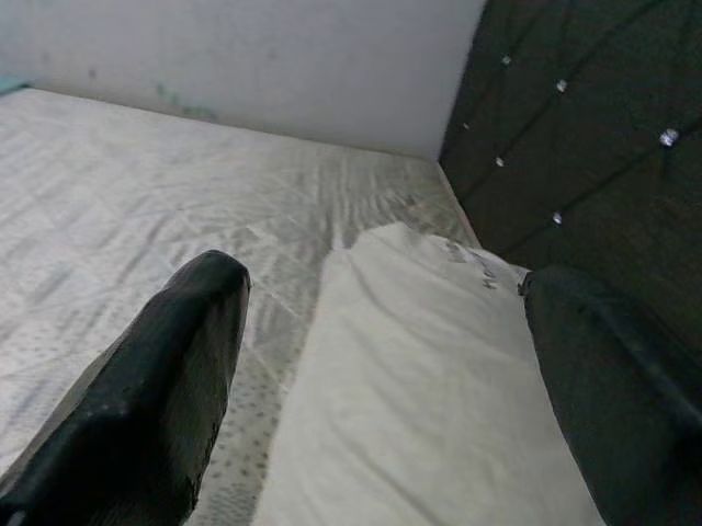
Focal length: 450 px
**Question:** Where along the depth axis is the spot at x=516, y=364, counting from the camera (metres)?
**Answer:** 0.445 metres

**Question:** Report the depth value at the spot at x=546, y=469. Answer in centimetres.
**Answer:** 35.6 centimetres

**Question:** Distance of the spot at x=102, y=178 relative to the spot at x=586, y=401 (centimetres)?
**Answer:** 103.2 centimetres

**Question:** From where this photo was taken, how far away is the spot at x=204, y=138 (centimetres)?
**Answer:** 120.5 centimetres

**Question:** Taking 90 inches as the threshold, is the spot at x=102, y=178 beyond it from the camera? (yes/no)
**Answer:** no

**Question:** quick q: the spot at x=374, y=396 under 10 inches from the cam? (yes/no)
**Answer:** no

